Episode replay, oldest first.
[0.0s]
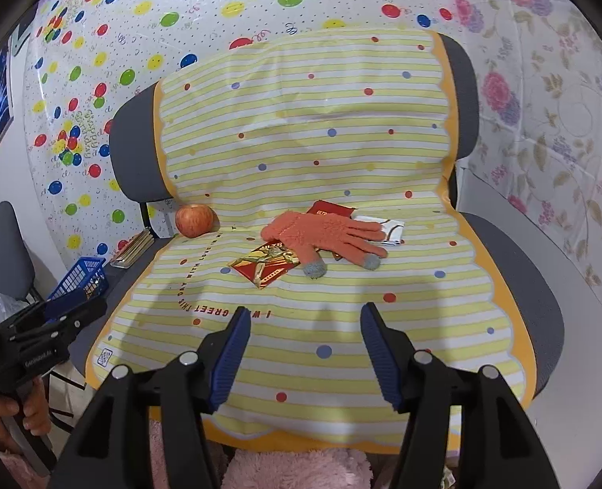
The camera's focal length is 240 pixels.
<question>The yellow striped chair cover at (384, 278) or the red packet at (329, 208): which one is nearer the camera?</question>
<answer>the yellow striped chair cover</answer>
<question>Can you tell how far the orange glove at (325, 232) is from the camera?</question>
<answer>roughly 13.7 in</answer>
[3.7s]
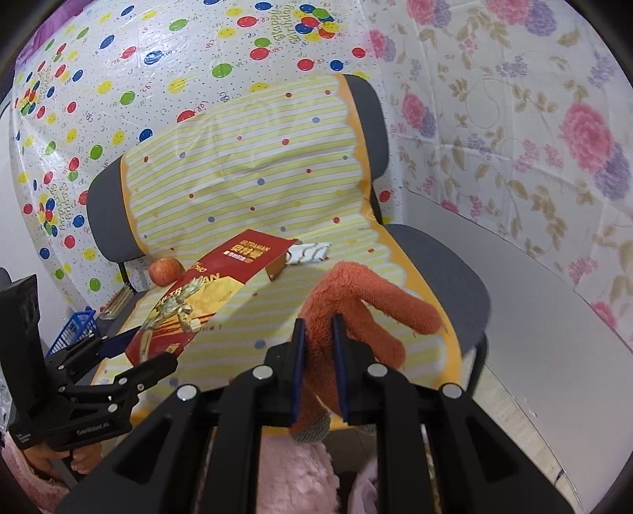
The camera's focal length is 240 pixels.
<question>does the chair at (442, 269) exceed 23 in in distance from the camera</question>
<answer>no</answer>
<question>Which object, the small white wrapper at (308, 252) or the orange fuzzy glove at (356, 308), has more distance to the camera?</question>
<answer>the small white wrapper</answer>
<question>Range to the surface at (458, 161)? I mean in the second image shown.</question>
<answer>roughly 19.1 in</answer>
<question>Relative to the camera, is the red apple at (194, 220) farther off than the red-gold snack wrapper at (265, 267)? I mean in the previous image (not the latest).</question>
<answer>yes</answer>
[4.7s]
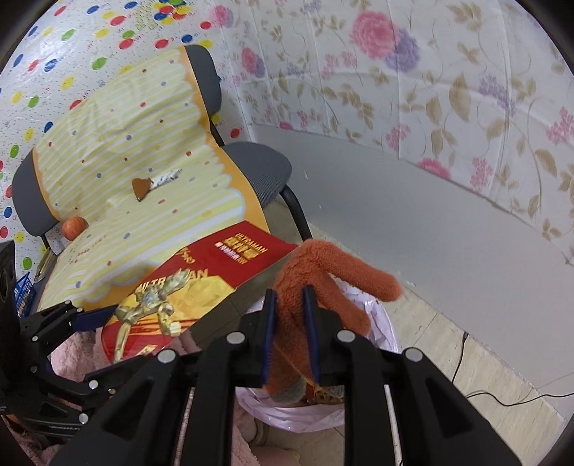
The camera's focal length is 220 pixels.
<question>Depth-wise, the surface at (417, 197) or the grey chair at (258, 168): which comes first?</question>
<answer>the grey chair at (258, 168)</answer>
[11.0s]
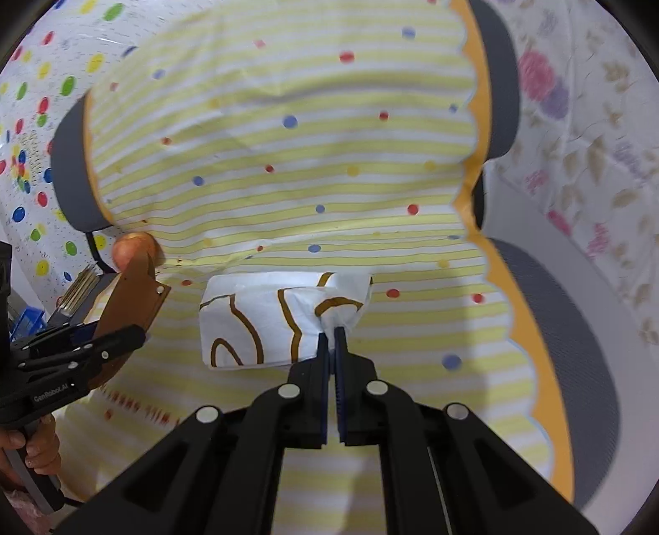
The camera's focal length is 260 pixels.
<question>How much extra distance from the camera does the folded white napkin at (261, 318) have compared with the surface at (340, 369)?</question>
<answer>roughly 1.7 in</answer>
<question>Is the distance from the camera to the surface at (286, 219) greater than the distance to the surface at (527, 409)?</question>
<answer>yes</answer>
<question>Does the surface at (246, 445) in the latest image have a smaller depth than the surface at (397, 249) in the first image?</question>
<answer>yes</answer>
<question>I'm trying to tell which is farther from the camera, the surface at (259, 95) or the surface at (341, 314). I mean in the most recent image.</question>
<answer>the surface at (259, 95)</answer>
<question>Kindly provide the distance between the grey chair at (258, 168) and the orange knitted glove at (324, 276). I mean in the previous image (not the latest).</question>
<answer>roughly 10.7 in</answer>
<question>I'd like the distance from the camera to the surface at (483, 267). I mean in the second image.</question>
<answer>roughly 20.7 in</answer>
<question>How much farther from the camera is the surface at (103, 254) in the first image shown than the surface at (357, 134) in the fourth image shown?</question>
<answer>16.5 in</answer>
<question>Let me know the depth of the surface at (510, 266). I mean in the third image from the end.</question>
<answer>roughly 16.9 in</answer>
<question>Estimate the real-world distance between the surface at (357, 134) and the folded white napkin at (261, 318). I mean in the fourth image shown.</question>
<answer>roughly 8.7 in</answer>
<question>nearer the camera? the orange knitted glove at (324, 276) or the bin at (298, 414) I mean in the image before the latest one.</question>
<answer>the orange knitted glove</answer>
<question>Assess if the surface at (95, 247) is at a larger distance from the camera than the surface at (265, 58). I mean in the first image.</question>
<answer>yes</answer>
